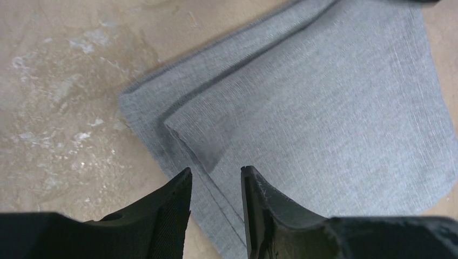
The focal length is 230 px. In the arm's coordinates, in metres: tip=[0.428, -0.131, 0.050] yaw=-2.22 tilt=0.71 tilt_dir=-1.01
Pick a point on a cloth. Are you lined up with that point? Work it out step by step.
Cloth: pixel (304, 100)
Spot straight below the gripper: (210, 158)
Gap right in the image ≈ 0.083 m
Gap up in the image ≈ 0.043 m
Image right, in the arm's axes = (cos(yaw), sin(yaw)) = (cos(-2.22), sin(-2.22)) = (-0.605, -0.797)
Image up, in the arm's axes = (-sin(yaw), cos(yaw)) = (0.797, -0.605)
Move = gap right × image right + gap up × image up = 0.083 × (-0.605, -0.797) + 0.043 × (0.797, -0.605) = (-0.016, -0.092) m
Goal = tip + move = (0.428, -0.131) + (-0.016, -0.092) = (0.412, -0.223) m
Length of the move = √((-0.016)² + (-0.092)²) = 0.093 m
Lined up (within 0.02 m)? 0.093 ≥ 0.02, so no
